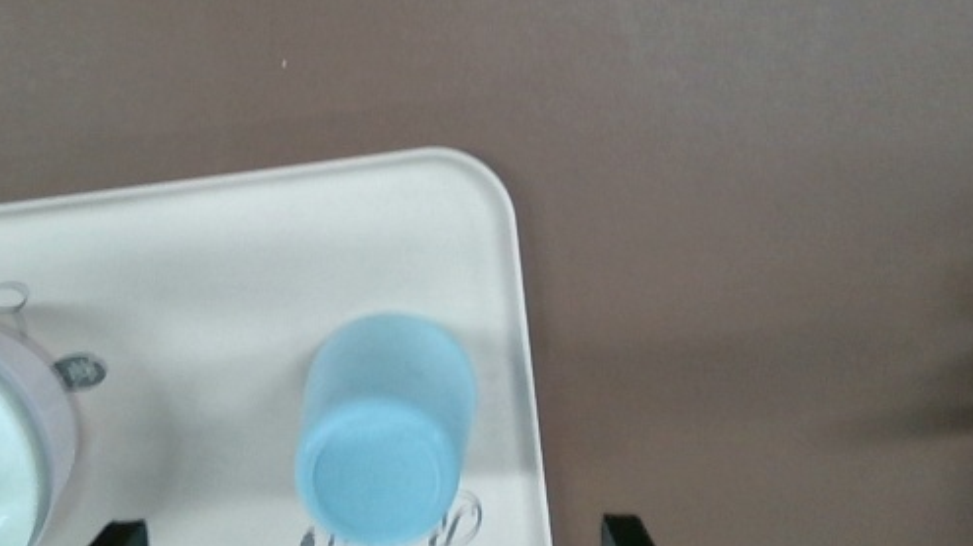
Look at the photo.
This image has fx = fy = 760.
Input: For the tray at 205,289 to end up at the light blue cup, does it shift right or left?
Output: right
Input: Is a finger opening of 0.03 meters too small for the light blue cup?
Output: yes
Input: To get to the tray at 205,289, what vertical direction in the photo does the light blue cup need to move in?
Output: up
